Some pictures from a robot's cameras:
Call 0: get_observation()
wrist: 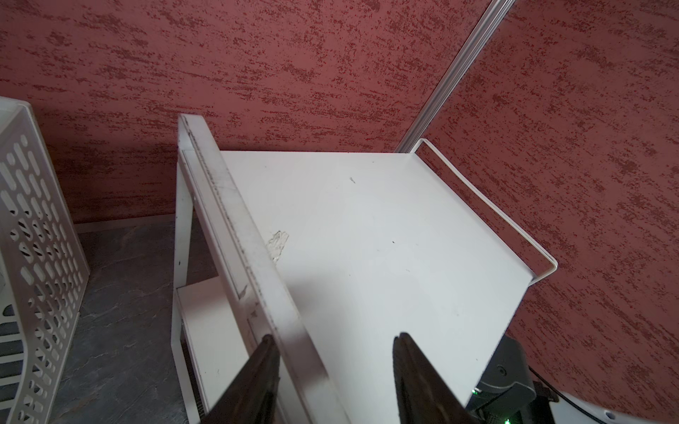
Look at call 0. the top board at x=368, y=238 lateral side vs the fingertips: right
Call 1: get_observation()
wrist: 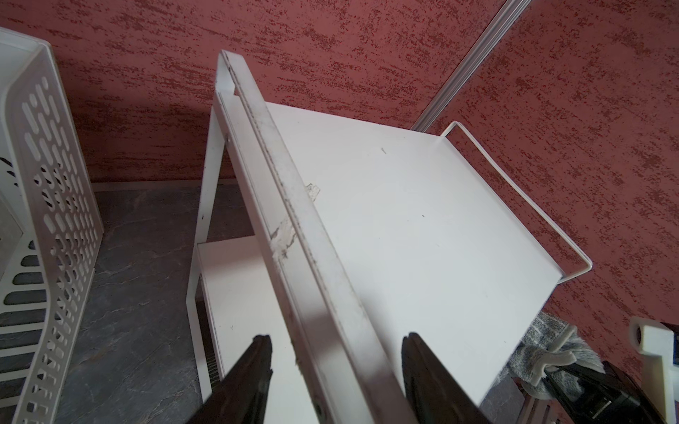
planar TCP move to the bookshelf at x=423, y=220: right 6 cm, up 1 cm
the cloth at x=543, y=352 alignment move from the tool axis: right 26 cm, down 19 cm
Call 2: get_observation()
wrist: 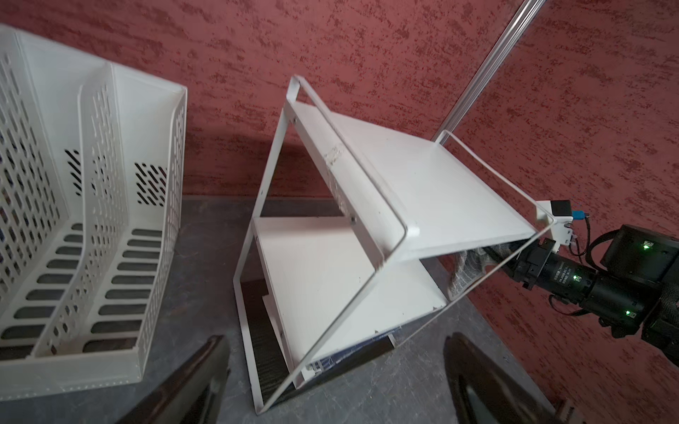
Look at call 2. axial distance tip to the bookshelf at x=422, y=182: 18 cm
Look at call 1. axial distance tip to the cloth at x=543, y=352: 13 cm
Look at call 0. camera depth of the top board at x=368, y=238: 18 cm
